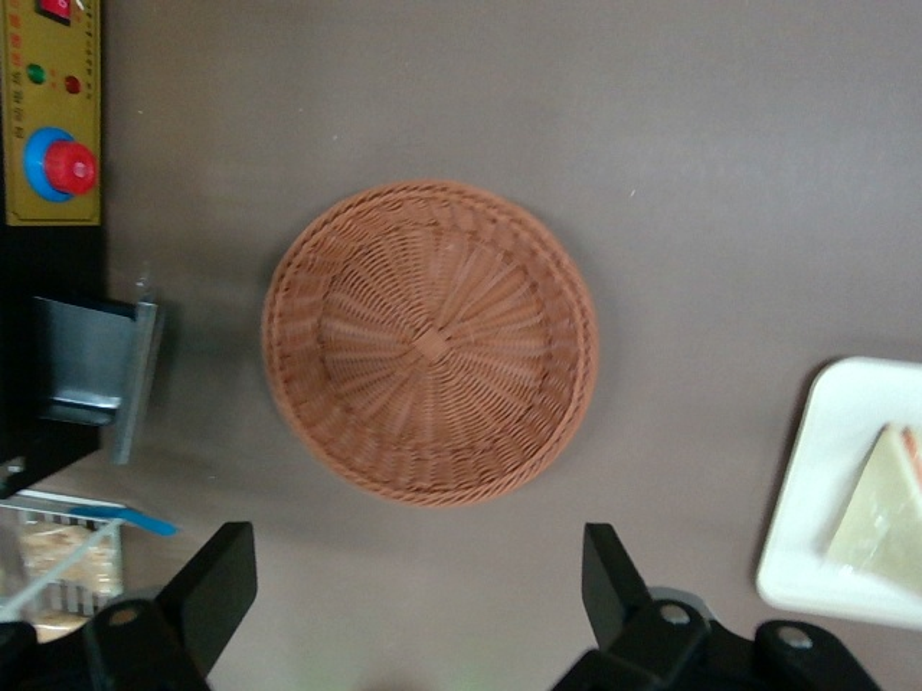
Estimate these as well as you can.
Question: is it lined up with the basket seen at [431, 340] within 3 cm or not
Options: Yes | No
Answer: Yes

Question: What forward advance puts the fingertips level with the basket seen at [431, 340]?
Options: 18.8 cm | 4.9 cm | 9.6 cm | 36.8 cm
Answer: 36.8 cm

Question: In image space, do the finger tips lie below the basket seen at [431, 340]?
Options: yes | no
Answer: yes

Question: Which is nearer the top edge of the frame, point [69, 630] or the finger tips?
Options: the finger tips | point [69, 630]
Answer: the finger tips

